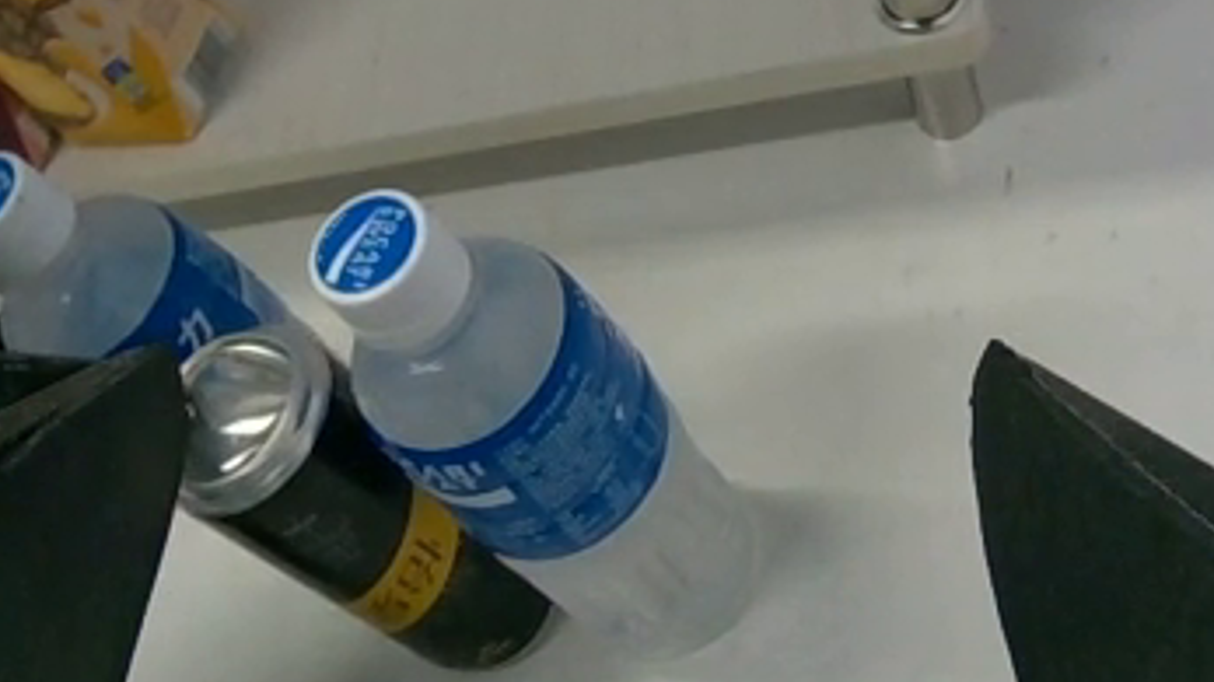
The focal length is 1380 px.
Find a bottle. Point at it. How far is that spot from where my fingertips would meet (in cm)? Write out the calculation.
Where the fingertips would meet: pixel (571, 388), depth ≈ 14.9 cm
Bottle: pixel (509, 396), depth ≈ 31.7 cm
Ahead = object depth − fingertip depth = 31.7 − 14.9 = 16.8 cm
Right of the fingertips ≈ -2.0 cm
Down from the fingertips ≈ 2.3 cm
Total distance = √(ahead² + right² + down²) = √(16.8² + (-2.0)² + 2.3²) = 17.1 cm
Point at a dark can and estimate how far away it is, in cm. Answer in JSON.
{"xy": [292, 477], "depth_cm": 34.8}
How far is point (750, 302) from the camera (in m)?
0.502
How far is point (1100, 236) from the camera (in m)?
0.469
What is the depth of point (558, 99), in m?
0.499
